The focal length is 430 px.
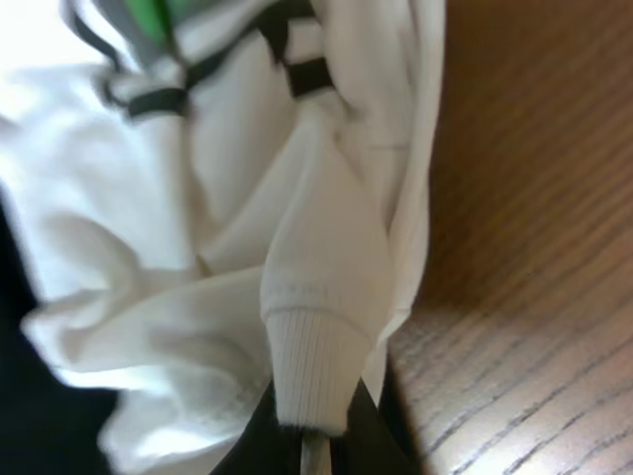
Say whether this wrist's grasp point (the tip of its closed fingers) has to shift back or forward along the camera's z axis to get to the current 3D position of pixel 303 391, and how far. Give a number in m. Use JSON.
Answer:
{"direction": "back", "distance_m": 0.021}

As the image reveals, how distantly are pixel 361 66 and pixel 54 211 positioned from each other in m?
0.10

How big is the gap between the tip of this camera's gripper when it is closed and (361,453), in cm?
3.8

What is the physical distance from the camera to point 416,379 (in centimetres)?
12.1

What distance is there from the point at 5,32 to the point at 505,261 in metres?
0.16

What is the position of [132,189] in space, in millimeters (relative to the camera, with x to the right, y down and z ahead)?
(-53, -14, 124)

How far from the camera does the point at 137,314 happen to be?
12.4 cm

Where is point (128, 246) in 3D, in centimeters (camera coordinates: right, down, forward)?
(-5.6, 0.3, 12.6)

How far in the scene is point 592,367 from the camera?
0.11m

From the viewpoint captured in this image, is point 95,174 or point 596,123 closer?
point 596,123

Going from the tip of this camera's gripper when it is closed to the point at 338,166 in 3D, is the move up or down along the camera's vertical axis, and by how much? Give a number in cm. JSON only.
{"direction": "up", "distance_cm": 5.2}

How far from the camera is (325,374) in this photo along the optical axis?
0.07 metres

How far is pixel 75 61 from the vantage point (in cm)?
12.5

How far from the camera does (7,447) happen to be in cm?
16.1

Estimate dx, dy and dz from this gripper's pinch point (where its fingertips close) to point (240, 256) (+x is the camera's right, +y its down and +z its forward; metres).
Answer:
(-0.021, -0.029, 0.023)

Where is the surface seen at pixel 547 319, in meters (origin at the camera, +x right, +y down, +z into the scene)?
(0.060, 0.021, 0.110)

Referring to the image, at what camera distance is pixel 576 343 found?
10.9 cm

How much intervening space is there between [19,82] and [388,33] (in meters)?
0.11

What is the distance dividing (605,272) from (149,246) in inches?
4.81

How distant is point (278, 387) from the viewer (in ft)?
0.25

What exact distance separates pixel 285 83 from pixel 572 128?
0.07 metres

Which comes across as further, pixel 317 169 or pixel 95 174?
pixel 95 174

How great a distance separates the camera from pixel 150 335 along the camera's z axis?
0.403ft

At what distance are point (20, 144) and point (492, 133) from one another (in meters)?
0.14

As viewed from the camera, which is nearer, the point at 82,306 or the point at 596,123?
the point at 596,123
